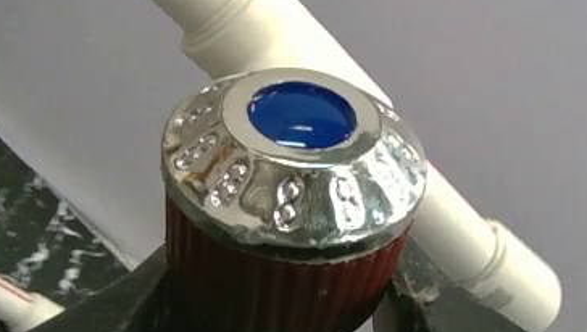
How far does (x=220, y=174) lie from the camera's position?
0.095 meters

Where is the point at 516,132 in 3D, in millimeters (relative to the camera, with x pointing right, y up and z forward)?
(203, 30, 625)

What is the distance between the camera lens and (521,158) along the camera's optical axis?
634mm

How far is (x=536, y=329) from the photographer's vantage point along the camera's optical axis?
0.864 feet

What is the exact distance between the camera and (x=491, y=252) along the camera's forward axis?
0.248m

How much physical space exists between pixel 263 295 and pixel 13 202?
58.7cm

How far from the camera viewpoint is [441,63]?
60.8 cm

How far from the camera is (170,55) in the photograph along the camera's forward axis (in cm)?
63.7

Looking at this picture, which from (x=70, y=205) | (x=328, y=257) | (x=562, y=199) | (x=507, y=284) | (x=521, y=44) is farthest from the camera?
(x=70, y=205)

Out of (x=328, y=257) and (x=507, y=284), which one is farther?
(x=507, y=284)

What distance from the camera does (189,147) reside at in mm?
100

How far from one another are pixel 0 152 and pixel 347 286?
0.620 meters

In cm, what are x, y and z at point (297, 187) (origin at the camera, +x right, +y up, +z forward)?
(0.1, -0.3, 9.2)

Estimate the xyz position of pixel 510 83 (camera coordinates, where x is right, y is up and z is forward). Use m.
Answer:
(0.192, 0.073, 0.606)

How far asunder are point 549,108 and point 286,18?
1.579 ft

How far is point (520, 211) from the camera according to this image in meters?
0.657

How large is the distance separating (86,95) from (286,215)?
60.5 cm

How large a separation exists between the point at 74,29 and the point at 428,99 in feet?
1.059

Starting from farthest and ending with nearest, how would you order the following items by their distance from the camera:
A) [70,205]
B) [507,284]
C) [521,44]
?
[70,205]
[521,44]
[507,284]

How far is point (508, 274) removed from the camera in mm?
251

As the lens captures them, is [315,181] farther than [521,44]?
No

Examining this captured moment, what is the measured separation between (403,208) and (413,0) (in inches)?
20.40
